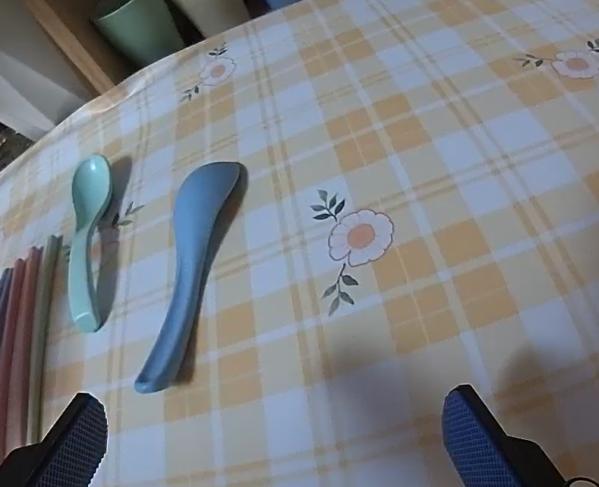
pixel column 263, row 49 depth value:
36.3 cm.
distance from camera to pixel column 453, row 152:
21.9 cm.
straight-line distance pixel column 302, row 386 to pixel column 126, row 184:
21.5 cm.
depth at pixel column 302, row 386:
17.8 cm.
